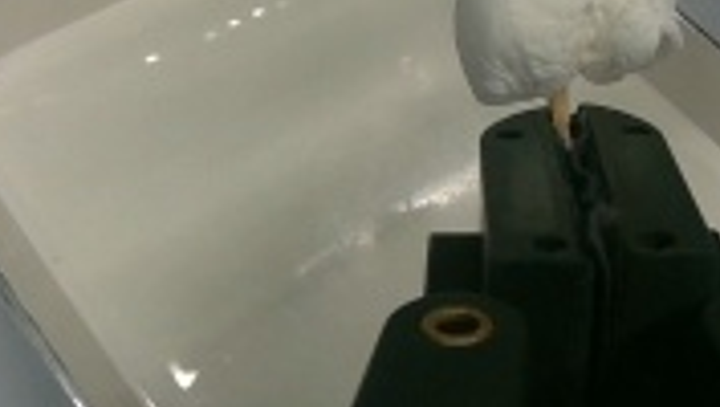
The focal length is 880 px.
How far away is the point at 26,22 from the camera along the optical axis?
0.661 feet

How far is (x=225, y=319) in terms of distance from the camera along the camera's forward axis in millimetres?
174

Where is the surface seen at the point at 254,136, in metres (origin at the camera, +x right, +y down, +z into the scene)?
(-0.022, -0.015, 0.196)

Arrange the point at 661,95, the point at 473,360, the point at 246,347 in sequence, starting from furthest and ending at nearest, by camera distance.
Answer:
the point at 661,95, the point at 246,347, the point at 473,360

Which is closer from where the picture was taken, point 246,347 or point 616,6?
point 616,6

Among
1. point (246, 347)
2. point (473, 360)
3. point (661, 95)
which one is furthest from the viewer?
point (661, 95)

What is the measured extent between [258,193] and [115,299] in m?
0.035

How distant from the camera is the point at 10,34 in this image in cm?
20.0

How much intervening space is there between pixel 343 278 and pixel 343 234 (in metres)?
0.010

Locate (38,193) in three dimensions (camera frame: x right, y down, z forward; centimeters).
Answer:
(-6.3, -0.2, 18.6)

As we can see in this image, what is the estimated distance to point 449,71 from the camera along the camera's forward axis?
208 millimetres

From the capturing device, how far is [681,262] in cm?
7.5

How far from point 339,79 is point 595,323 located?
0.135 m

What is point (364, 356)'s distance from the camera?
0.558ft

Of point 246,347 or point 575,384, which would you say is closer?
point 575,384

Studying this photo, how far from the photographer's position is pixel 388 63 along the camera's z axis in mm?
208

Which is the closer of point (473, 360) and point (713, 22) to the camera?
point (473, 360)

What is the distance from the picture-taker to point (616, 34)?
8.5 centimetres

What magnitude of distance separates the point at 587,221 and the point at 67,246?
0.123 metres

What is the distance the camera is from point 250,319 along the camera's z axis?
17.4cm

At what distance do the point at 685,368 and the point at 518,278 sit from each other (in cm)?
1.6

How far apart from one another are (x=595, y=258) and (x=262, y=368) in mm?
100

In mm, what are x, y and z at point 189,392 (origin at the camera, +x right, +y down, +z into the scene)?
(-30, 34, 166)
